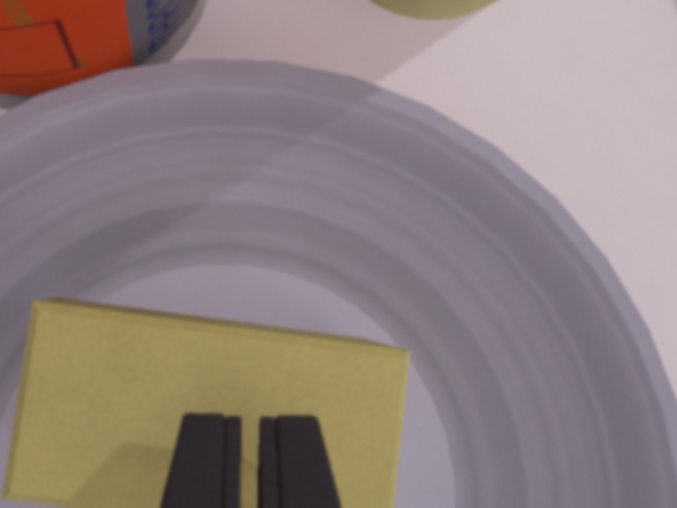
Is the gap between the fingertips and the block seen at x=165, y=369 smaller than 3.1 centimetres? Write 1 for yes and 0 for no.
1
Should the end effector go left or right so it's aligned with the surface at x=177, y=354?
I'm going with left.
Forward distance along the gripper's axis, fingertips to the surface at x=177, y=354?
I'd say 0.4 inches.
